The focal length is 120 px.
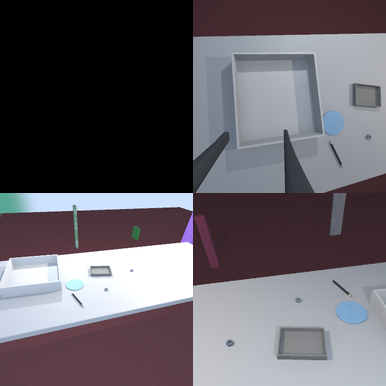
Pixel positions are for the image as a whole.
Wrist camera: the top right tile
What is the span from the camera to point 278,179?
0.41m

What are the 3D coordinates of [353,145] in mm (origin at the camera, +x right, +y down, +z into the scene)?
(248, 191, 493)

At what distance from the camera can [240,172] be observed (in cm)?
38.4

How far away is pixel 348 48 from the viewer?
1.741ft

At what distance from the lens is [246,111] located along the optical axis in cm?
40.3

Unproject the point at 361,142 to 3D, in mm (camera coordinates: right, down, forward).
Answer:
(284, 182, 503)

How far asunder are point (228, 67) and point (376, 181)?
1.60 metres

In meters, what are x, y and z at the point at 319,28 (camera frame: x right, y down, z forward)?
(0.285, -0.667, 1.228)

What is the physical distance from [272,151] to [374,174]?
41.9cm

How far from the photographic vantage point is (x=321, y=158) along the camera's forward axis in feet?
1.50

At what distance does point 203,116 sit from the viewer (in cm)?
37.3

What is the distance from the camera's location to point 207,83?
38.4 centimetres

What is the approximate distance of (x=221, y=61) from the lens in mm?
401

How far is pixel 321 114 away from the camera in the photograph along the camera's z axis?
41.2 cm

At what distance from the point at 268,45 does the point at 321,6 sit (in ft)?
3.80
